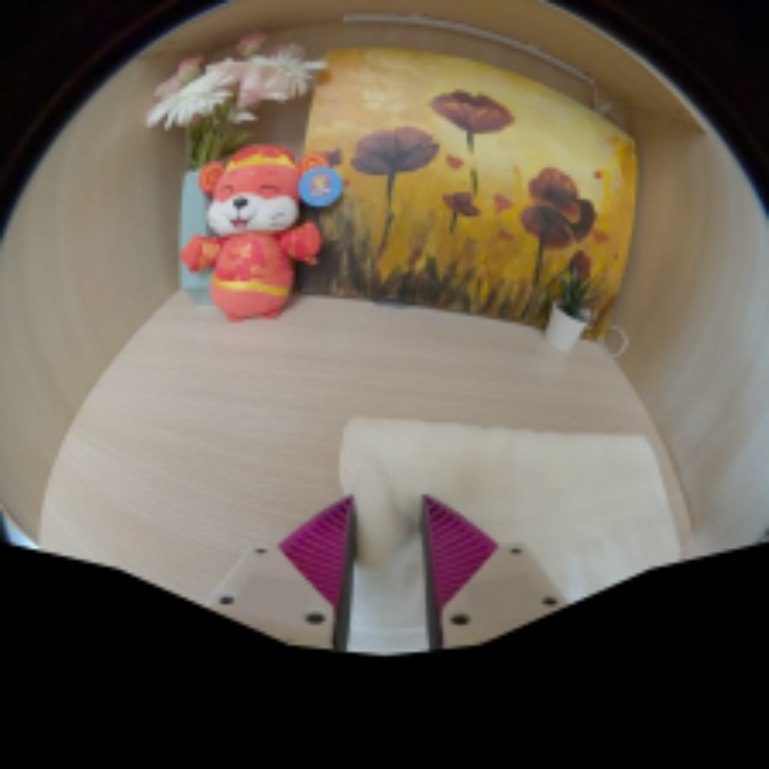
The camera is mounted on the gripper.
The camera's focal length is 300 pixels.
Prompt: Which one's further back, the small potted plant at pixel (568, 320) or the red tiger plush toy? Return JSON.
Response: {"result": "small potted plant"}

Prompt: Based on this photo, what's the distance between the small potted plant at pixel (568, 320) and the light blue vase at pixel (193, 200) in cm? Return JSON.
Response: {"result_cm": 51.2}

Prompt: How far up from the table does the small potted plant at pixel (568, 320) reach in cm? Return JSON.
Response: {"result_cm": 11.4}

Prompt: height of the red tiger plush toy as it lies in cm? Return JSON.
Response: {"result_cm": 20.3}

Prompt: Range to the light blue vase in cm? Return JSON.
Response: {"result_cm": 26.5}

